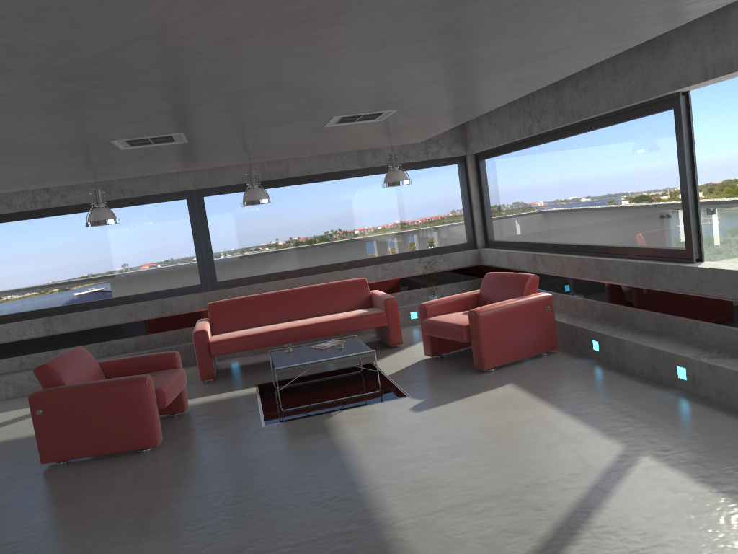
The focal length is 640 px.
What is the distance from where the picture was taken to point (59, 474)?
5.37m

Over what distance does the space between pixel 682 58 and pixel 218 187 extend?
631 centimetres

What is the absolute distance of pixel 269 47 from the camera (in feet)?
9.76

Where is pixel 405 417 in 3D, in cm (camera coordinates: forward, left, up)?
(559, -32, -123)

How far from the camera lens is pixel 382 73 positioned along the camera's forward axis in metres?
3.90

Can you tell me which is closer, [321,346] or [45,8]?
[45,8]

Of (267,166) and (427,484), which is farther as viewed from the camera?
(267,166)

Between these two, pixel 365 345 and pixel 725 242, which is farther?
pixel 725 242

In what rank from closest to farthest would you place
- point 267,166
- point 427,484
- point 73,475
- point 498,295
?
point 427,484
point 73,475
point 498,295
point 267,166

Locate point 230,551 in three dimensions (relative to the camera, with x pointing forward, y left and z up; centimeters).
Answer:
(369, 80, -158)

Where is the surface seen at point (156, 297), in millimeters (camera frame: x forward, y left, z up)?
(9271, 3079, -298)

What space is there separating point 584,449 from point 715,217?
18.0 ft

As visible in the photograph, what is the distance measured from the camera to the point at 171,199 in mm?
9233

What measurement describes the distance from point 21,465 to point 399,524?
3.86m

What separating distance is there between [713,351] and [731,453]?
1392mm

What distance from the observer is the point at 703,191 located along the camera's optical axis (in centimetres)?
1944

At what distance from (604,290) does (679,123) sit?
6.52 feet

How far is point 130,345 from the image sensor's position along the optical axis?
9.17 m

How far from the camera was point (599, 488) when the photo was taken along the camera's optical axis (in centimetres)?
382

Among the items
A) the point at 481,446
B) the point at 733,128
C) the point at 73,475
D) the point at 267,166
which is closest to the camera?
the point at 481,446

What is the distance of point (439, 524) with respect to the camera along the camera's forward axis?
12.0 ft

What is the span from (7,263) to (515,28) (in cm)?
812

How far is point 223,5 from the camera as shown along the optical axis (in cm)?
233
